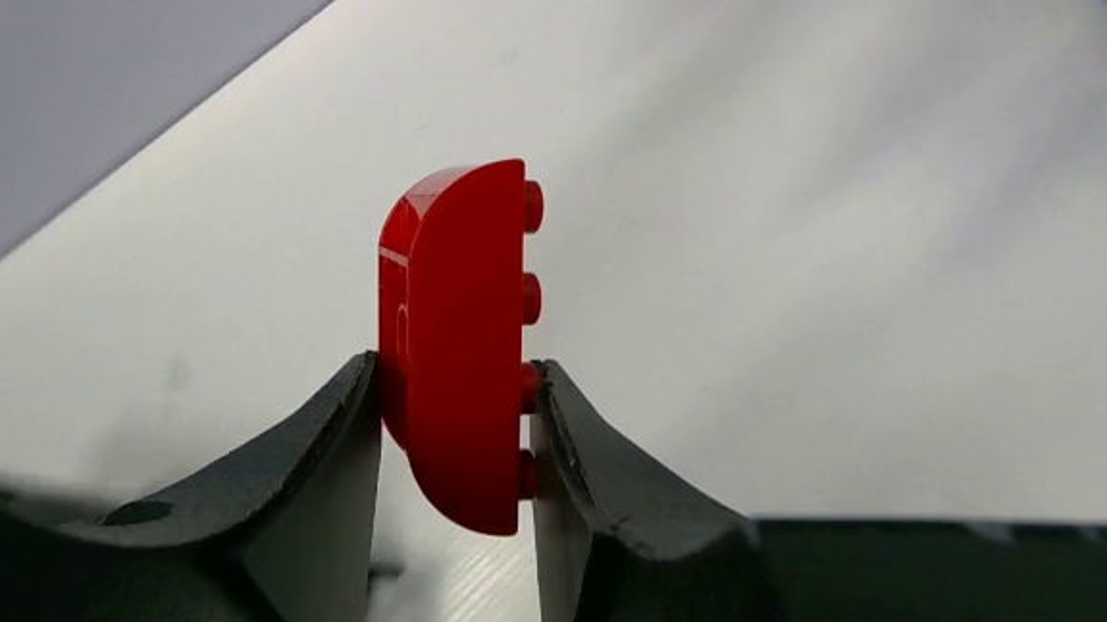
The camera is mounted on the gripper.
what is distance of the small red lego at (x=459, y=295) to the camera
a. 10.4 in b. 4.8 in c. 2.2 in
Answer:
b.
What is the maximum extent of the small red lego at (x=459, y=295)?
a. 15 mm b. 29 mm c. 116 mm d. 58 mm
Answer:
d.
